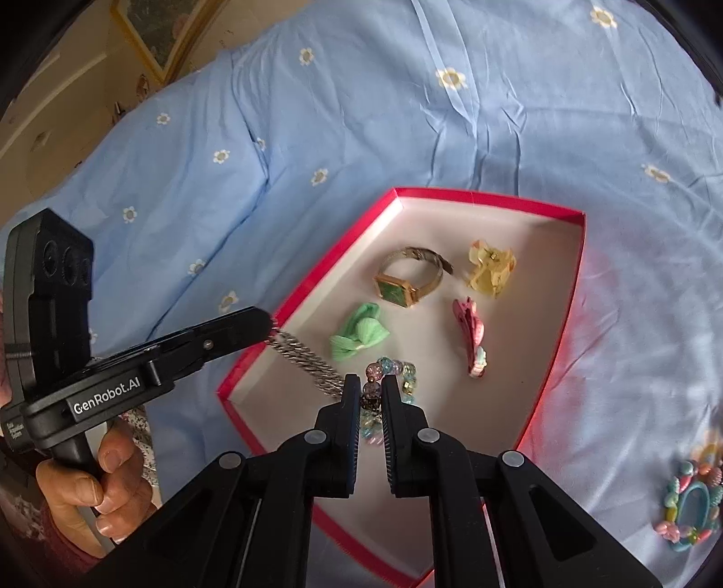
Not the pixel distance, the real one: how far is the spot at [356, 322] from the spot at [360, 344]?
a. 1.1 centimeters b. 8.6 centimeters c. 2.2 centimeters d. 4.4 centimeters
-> c. 2.2 centimeters
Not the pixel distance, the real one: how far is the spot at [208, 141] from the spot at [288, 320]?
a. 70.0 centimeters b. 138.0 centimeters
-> a. 70.0 centimeters
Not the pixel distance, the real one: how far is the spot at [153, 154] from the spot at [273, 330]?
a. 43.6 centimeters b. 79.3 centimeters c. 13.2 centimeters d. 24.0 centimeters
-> b. 79.3 centimeters
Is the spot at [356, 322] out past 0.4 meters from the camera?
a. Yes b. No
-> b. No
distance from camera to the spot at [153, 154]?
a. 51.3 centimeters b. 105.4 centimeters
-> a. 51.3 centimeters
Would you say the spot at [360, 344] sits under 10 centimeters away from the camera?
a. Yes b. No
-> b. No
